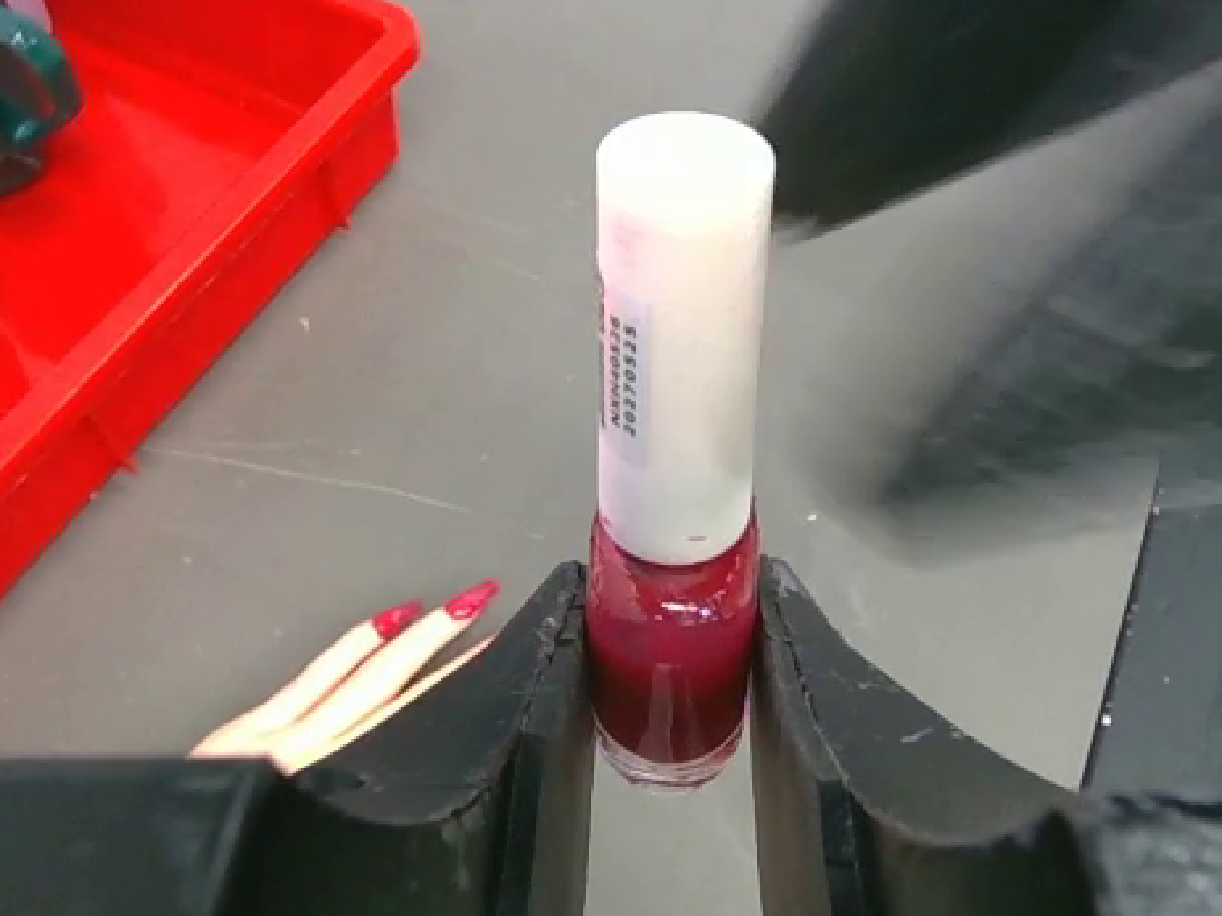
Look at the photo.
**Question:** Across, is the red polish bottle bigger than 3 cm? Return a boolean.
**Answer:** False

